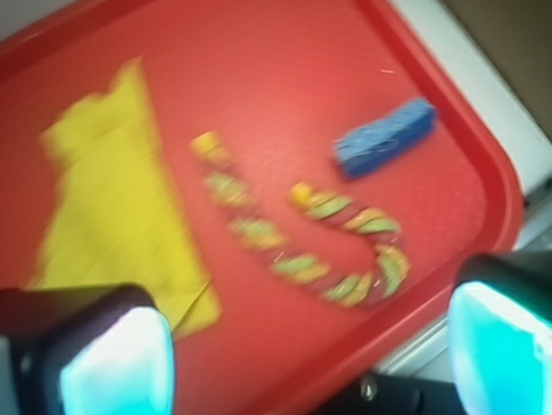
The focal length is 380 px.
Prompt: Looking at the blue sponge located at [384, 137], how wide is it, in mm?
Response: Approximately 28 millimeters.

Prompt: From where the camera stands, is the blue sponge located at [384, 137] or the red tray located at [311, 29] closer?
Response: The blue sponge.

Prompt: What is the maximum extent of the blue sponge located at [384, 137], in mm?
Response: Approximately 75 millimeters.

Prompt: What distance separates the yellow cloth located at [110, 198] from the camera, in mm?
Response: Approximately 235 millimeters.

